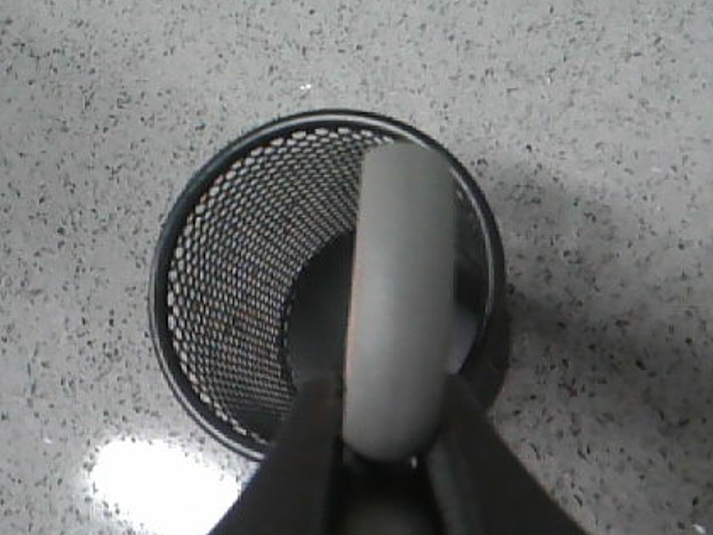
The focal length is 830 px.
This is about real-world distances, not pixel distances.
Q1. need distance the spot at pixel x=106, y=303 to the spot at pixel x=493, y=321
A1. 18cm

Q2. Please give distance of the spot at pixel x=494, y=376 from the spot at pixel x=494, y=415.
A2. 2cm

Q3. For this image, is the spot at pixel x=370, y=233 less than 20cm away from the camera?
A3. yes

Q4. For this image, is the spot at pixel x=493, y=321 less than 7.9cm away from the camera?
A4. no

